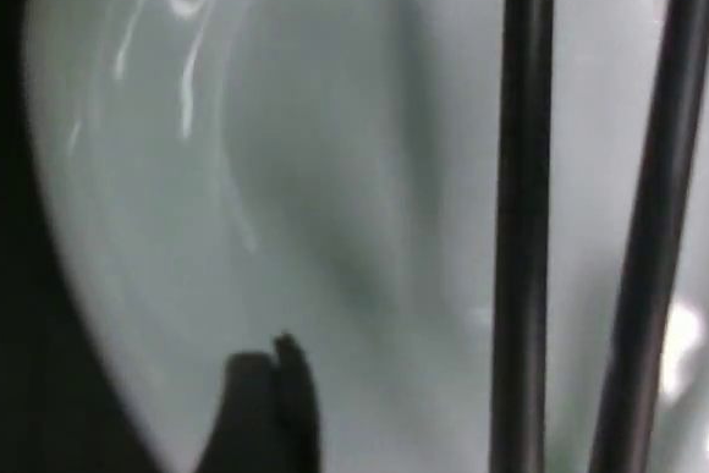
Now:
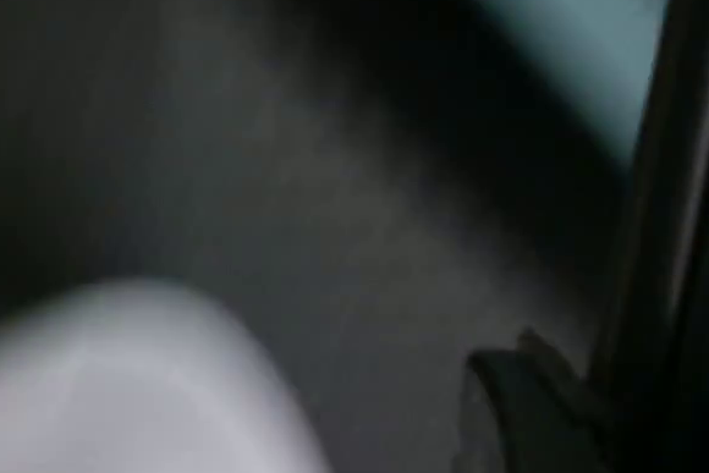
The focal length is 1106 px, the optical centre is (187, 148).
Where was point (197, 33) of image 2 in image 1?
out of view
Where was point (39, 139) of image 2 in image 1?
out of view
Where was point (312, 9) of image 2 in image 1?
out of view
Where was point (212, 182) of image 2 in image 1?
out of view
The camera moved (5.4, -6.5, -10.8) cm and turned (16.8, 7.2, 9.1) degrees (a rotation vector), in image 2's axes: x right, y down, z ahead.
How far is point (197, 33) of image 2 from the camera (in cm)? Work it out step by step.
In image 1: out of view, so can't triangulate
Depth by eye ≈ 28.7 cm
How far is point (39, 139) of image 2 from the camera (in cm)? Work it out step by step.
In image 1: out of view, so can't triangulate
Depth by eye ≈ 28.4 cm
